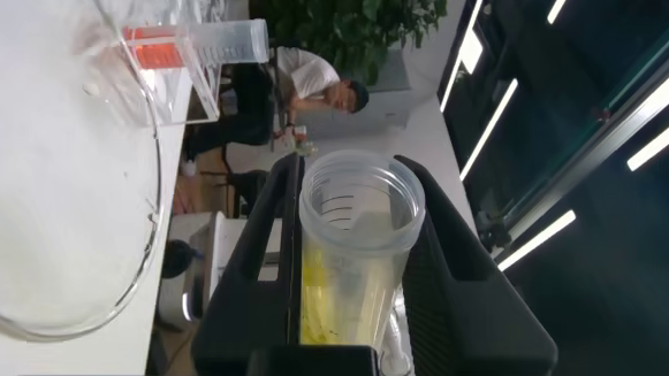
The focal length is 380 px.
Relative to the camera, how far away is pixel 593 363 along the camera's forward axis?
12.970 ft

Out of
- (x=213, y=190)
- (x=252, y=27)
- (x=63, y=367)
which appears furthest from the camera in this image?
(x=213, y=190)

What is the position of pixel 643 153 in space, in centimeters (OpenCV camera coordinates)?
(250.7, -28.1, 311.6)

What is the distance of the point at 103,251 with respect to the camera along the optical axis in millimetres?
263

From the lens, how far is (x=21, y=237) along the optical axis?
0.193 meters

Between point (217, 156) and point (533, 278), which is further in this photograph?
point (533, 278)

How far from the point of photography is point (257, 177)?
2769 mm

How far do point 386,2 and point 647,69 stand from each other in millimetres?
1924

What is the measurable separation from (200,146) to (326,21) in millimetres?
1292

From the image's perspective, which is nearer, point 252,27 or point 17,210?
point 17,210

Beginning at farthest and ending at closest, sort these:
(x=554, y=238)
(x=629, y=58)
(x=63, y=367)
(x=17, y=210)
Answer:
(x=554, y=238)
(x=629, y=58)
(x=63, y=367)
(x=17, y=210)

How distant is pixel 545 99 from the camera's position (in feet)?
13.339

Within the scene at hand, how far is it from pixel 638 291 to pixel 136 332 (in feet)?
14.120

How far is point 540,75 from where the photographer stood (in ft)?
13.453

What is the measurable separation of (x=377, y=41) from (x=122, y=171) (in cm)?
303.6

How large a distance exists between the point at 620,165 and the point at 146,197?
414.4 centimetres

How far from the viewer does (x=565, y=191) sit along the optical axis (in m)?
3.987

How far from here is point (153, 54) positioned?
26.5 cm

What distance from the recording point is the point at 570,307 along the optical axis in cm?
421.0

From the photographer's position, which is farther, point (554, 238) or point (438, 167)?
point (554, 238)

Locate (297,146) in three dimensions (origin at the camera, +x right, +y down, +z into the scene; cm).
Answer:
(-34.6, -38.7, 348.3)

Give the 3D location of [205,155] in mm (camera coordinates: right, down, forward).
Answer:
(-970, -242, 2770)
